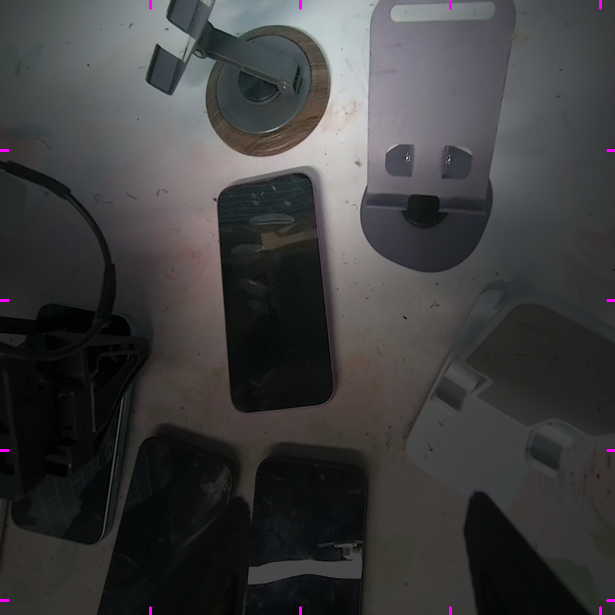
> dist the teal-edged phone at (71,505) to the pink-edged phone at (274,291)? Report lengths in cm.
19.6
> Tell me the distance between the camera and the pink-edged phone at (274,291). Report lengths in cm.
24.5
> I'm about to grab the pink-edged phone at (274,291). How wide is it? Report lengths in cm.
7.1
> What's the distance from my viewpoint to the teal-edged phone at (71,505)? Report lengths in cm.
25.0
